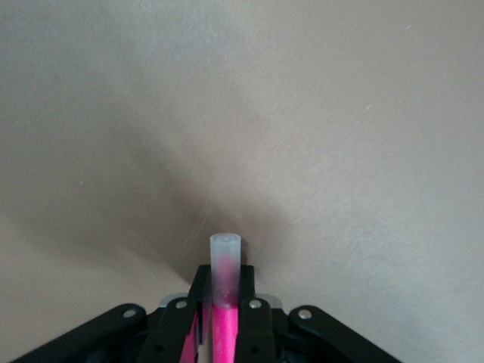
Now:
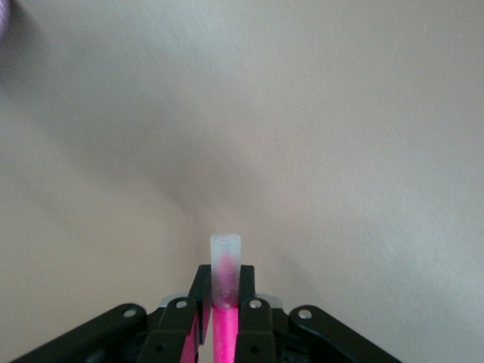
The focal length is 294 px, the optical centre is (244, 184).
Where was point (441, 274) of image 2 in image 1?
[441, 165]
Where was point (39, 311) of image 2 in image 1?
out of view
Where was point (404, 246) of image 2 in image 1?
[392, 117]
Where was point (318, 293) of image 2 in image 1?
[253, 191]
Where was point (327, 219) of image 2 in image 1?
[276, 62]
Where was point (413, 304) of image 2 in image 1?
[395, 213]
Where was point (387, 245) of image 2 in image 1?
[367, 113]
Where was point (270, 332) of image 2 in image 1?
on the gripper
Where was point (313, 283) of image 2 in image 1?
[246, 174]
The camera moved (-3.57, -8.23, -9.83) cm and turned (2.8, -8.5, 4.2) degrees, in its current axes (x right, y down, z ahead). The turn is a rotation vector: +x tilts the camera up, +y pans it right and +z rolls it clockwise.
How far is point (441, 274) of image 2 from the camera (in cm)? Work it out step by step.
Match in image 1: (441, 165)
Lens distortion: small
With the camera's turn undone = (441, 165) rotated by (-2.8, 8.5, -4.2) degrees = (509, 160)
Disparity in y = 160 - 274 = -114 px
Pixels from centre = 160 - 184 = -24 px
Depth = (focal length * move down - pixels from centre * move ahead) / disparity = (294 * (-8.23) - (-24) * (-9.83)) / (-114) = (-2419.62 - 235.92) / (-114) = -2655.54 / (-114) = 23.3 cm
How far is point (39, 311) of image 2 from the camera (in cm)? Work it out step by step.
Match in image 1: out of view, so can't triangulate
Depth by eye ~ 29.0 cm
